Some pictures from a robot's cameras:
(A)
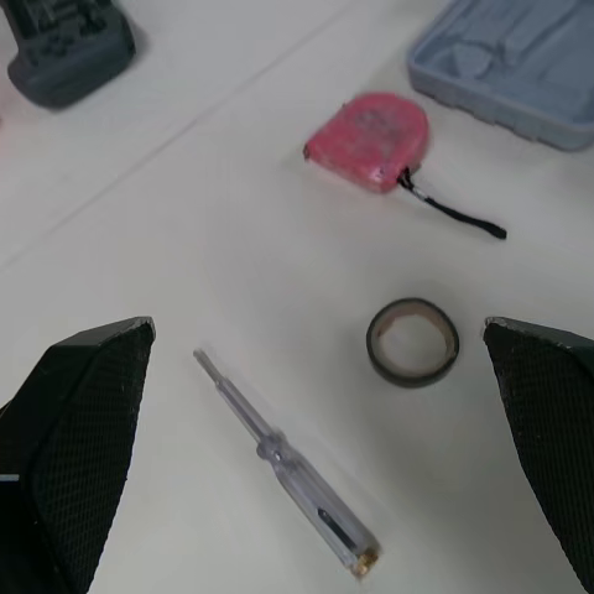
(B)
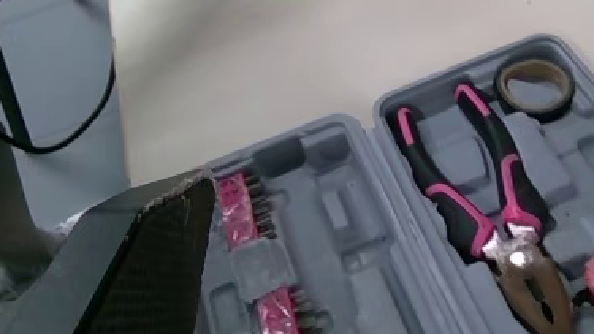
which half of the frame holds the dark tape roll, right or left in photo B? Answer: right
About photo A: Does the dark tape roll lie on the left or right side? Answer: right
